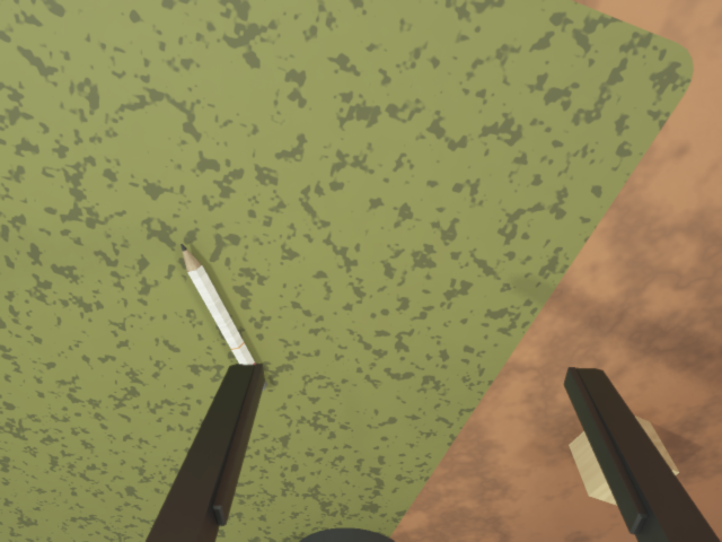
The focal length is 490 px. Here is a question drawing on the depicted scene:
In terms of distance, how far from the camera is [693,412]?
0.966 feet

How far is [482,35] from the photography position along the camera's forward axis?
0.612 feet

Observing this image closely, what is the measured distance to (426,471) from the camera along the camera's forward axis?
13.00 inches

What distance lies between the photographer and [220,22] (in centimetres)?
18.6

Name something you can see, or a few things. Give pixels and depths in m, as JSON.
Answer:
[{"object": "pencil", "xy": [217, 308], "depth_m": 0.250}]

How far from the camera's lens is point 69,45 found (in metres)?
0.19

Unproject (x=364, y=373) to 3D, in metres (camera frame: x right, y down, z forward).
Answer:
(0.002, 0.059, 0.283)

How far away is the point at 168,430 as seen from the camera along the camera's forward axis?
1.032 feet

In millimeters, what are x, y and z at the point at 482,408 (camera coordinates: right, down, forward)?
(73, 82, 297)

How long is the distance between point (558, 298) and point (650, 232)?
0.169ft

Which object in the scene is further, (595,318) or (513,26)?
(595,318)

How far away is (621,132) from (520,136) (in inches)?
1.62

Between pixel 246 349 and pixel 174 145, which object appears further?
pixel 246 349

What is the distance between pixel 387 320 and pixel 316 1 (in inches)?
5.96

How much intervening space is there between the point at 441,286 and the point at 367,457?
0.14 meters

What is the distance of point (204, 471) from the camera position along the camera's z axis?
0.10 metres

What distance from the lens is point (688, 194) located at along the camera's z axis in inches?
8.65

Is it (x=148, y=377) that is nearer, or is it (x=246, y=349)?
(x=246, y=349)
